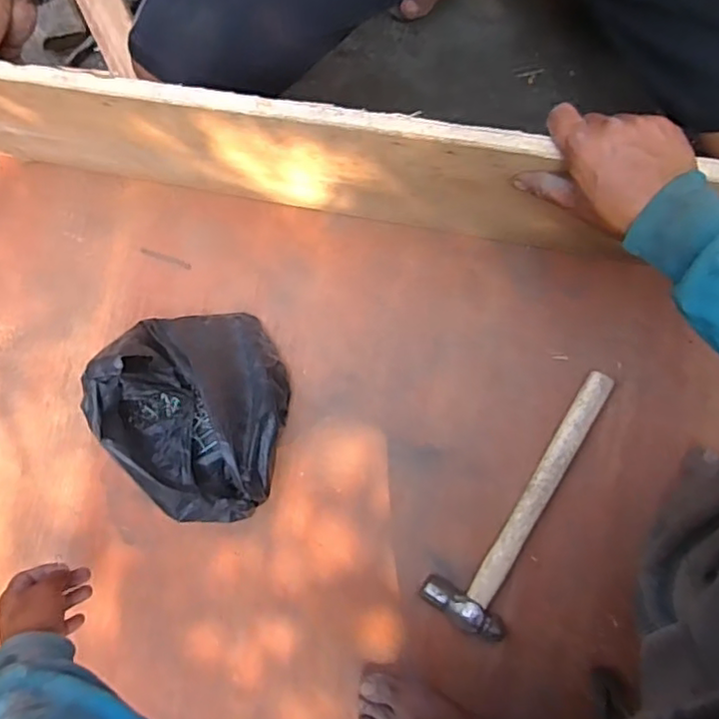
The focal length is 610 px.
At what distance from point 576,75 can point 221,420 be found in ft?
2.073

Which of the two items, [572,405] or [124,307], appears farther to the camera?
[124,307]

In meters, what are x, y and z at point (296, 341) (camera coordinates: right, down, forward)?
(-0.076, -0.022, 0.729)

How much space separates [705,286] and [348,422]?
40.7cm

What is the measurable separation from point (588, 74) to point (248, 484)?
66.7 centimetres

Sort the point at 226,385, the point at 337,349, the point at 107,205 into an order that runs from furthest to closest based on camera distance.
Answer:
1. the point at 107,205
2. the point at 337,349
3. the point at 226,385

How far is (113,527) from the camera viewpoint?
0.741 metres

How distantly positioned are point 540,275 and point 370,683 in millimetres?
500

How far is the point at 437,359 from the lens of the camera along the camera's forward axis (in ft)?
2.322

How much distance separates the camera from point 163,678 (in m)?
0.699

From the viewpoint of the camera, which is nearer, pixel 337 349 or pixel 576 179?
pixel 576 179

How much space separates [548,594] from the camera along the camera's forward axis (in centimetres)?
65.8

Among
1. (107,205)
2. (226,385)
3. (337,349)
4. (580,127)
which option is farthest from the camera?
(107,205)

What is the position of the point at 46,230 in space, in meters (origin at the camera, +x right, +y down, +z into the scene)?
(-0.416, -0.172, 0.805)

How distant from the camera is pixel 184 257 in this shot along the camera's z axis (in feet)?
2.531

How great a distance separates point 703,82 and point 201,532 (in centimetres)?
70.7

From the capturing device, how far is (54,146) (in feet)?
2.369

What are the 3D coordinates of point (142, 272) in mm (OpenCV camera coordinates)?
(-279, -112, 778)

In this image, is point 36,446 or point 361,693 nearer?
point 361,693

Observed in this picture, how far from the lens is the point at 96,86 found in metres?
0.542

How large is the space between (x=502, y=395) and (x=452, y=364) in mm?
67

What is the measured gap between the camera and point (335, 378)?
718 mm

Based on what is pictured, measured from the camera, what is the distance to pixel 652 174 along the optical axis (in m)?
0.434
